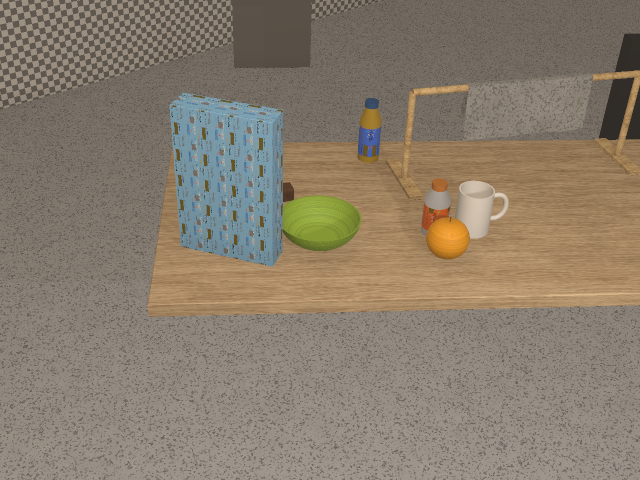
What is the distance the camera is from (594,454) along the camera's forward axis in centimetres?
226.0

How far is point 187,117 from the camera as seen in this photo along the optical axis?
56.62 inches

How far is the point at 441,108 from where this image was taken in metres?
3.982

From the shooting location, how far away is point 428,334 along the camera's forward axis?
8.671 feet

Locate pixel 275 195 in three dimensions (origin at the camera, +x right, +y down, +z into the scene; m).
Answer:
(-0.079, -0.079, 1.489)

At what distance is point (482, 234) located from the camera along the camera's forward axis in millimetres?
1659

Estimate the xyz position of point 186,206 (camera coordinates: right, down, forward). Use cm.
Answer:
(-24.7, -6.2, 154.7)

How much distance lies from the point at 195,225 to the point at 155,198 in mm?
1740

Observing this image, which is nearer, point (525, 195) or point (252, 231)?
point (252, 231)

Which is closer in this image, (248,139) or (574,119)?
(248,139)

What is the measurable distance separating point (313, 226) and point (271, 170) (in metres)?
0.254

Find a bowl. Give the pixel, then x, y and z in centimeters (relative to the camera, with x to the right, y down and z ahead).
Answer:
[320, 222], at (0.1, -3.5, 167.6)

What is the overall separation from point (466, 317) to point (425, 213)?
45.42 inches

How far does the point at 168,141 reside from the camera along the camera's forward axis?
3.633 meters

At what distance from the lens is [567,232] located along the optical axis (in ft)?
5.535

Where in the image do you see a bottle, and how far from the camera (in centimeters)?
(435, 204), 161.0 centimeters

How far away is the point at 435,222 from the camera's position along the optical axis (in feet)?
5.182

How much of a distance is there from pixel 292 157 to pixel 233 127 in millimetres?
493
